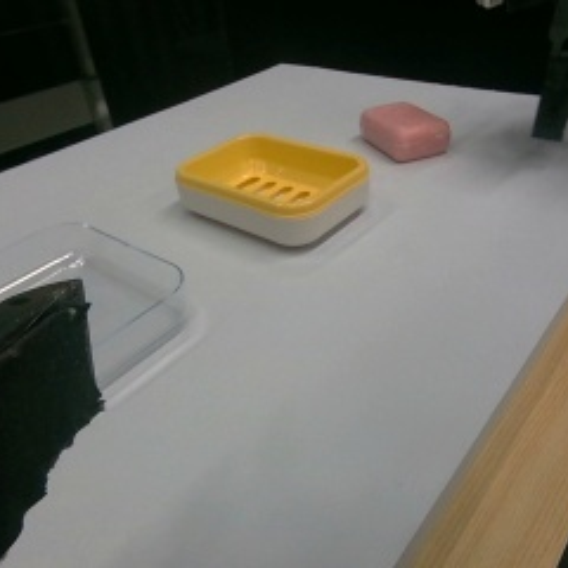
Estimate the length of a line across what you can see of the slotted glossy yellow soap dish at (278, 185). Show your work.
Physical size ≈ 14.0 cm
Opposite edges: (179, 167), (359, 208)
Size in pixels = √((359 - 179)² + (208 - 167)²) = 185 px
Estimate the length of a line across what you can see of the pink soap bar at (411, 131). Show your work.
Physical size ≈ 7.7 cm
Opposite edges: (363, 131), (448, 131)
Size in pixels = 448 - 363 = 85 px
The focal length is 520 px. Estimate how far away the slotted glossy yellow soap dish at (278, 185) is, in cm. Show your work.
Distance from the camera = focal length × physical size / size in pixels = 520 × 14.0 / 185 = 39.4 cm
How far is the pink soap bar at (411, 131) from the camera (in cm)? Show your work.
Distance from the camera = focal length × physical size / size in pixels = 520 × 7.7 / 85 = 47.1 cm
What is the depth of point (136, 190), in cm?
45.0
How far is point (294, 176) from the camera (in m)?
0.41
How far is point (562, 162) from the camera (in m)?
0.42
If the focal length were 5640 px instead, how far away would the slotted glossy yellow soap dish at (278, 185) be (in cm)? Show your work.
Distance from the camera = focal length × physical size / size in pixels = 5640 × 14.0 / 185 = 426.8 cm
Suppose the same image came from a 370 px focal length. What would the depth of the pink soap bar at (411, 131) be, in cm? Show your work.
Distance from the camera = focal length × physical size / size in pixels = 370 × 7.7 / 85 = 33.5 cm
